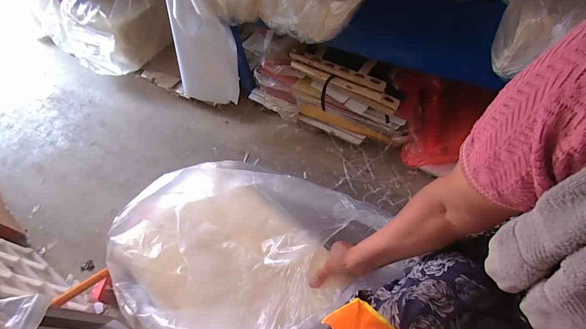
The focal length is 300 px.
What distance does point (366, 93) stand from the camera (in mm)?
877

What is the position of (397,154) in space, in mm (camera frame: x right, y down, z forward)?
(383, -38, 1060)

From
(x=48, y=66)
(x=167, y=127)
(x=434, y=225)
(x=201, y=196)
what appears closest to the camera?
(x=434, y=225)

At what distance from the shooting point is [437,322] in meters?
0.361

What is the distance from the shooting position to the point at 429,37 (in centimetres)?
75.6

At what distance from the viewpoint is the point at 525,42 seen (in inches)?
20.46

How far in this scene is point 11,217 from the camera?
3.546ft

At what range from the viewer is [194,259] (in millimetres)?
606

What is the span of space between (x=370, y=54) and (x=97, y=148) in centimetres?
113.6

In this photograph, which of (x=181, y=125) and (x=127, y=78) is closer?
(x=181, y=125)

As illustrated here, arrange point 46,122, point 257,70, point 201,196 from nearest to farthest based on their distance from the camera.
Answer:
point 201,196, point 257,70, point 46,122

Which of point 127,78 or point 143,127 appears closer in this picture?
point 143,127

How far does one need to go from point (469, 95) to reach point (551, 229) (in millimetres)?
816

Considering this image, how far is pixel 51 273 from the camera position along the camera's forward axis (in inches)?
37.48

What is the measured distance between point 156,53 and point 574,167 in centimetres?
168.5

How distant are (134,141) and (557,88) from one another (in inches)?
53.13

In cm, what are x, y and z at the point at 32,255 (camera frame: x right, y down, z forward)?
(-81.9, 28.7, 98.3)

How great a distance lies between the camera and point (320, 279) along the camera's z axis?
570 millimetres

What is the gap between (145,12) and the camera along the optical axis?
1.351m

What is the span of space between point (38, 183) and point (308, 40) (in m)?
1.171

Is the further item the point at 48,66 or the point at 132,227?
the point at 48,66

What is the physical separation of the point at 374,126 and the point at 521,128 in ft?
2.514

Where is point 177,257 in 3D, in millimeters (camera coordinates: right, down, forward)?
(-245, 199, 650)
